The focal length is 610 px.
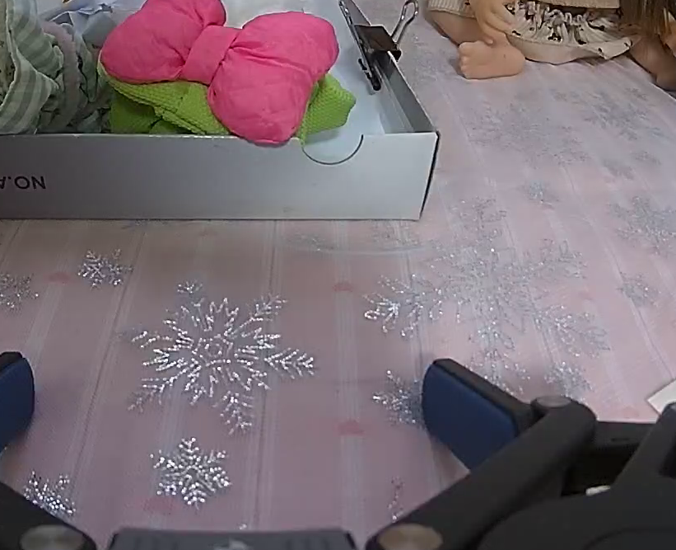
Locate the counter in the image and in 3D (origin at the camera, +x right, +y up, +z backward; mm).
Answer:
[612,270], at (103, 0, -214)

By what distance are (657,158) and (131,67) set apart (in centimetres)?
26.1

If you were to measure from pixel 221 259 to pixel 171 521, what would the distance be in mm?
88

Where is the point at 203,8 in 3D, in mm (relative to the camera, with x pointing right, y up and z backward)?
(-39, 79, -168)

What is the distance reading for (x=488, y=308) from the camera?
0.190 m

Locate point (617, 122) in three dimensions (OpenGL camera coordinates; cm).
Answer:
(16.2, 8.1, -31.5)

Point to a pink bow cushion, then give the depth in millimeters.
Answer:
[221, 55], 167 millimeters

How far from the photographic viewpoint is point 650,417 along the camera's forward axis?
0.538 feet

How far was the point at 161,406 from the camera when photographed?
0.481 feet

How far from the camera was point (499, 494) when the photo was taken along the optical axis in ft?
0.231

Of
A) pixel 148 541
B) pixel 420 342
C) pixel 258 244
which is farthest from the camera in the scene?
pixel 258 244

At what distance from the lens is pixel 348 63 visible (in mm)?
292

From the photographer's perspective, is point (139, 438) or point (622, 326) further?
point (622, 326)

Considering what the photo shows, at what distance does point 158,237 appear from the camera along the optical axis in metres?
0.192

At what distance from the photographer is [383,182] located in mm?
202

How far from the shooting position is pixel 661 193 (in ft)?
0.858

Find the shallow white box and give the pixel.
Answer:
[68,185]

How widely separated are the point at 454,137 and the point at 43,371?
7.90 inches

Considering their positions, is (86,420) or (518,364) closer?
(86,420)

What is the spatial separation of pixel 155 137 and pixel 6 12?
2.45 inches
